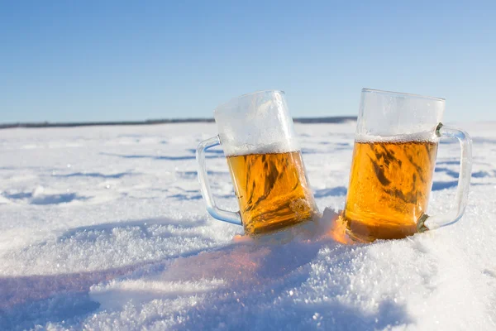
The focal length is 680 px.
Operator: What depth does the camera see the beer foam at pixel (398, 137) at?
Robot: 67.0 cm
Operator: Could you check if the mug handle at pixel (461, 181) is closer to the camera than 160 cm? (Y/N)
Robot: Y
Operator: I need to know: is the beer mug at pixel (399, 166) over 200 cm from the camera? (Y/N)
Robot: N
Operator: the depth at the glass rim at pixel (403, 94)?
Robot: 66.4 cm
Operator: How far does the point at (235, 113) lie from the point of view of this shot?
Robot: 70.5 cm
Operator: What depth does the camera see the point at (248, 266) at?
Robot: 66.6 cm
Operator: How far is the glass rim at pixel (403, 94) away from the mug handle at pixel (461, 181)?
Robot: 11.8 cm
